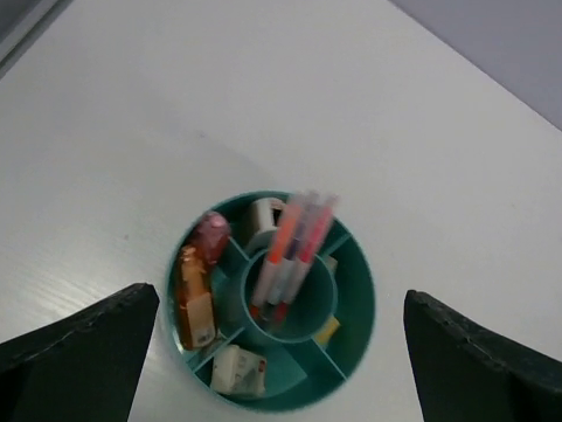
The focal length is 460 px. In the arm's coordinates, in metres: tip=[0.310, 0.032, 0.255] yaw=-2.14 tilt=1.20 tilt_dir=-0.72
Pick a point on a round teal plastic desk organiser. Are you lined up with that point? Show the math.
Round teal plastic desk organiser: pixel (307, 371)
Going straight down, the gripper lands at: (187, 343)
Offset right in the picture ≈ 0.097 m
Offset up in the picture ≈ -0.016 m
Picture right, in the arm's axes = (cos(yaw), sin(yaw)) = (cos(-2.14), sin(-2.14)) = (-0.539, -0.842)
Picture up, in the arm's axes = (-sin(yaw), cos(yaw)) = (0.842, -0.539)
Move = offset right · picture right + offset up · picture up = 0.097 · (-0.539, -0.842) + (-0.016) · (0.842, -0.539) = (-0.066, -0.073) m
Target = tip + move = (0.310, 0.032) + (-0.066, -0.073) = (0.244, -0.041) m
Length of the move = √((-0.066)² + (-0.073)²) = 0.098 m
Lined up (within 0.02 m)? 0.098 ≥ 0.02, so no
